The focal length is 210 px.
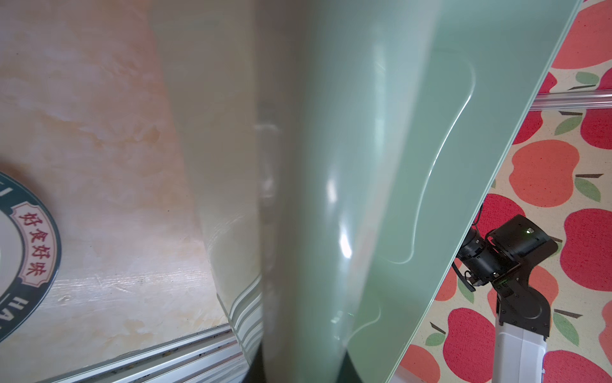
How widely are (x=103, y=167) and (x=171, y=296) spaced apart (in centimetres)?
19.1

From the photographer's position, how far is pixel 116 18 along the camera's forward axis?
22.8cm

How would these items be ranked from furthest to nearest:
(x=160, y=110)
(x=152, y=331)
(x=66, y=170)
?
1. (x=152, y=331)
2. (x=160, y=110)
3. (x=66, y=170)

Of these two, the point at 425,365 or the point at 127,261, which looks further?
the point at 425,365

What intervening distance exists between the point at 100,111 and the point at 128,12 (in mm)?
107

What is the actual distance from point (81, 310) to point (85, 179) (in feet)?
0.46

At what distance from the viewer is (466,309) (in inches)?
25.81

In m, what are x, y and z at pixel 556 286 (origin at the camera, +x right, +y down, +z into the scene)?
(0.666, 0.241, 0.560)

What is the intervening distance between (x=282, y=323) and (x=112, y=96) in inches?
11.51

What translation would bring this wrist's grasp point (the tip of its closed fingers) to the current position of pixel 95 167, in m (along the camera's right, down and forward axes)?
(-0.225, -0.071, 0.138)

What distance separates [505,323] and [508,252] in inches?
4.20

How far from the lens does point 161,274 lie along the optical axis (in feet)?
0.99

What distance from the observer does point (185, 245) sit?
1.055 ft

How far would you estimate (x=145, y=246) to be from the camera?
0.926 ft

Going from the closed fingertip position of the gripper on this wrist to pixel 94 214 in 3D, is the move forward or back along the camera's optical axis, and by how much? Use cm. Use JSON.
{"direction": "forward", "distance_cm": 14.3}

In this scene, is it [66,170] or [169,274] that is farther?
[169,274]

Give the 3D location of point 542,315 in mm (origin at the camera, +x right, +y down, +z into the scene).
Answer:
(365, 180, 324)

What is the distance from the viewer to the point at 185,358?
13.81 inches

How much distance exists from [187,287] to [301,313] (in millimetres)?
331

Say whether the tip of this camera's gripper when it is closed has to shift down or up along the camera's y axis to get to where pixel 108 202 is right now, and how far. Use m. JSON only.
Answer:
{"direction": "up", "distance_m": 0.035}

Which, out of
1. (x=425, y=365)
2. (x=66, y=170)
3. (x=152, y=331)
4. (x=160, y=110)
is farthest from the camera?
(x=425, y=365)

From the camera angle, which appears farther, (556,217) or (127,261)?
(556,217)

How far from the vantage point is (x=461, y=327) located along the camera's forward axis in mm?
655

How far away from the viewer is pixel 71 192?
0.729ft

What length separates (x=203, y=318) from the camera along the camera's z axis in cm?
36.6

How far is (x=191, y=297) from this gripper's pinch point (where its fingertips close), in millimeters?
324

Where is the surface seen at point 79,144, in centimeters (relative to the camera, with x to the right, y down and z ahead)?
(-23.0, -4.2, 22.1)
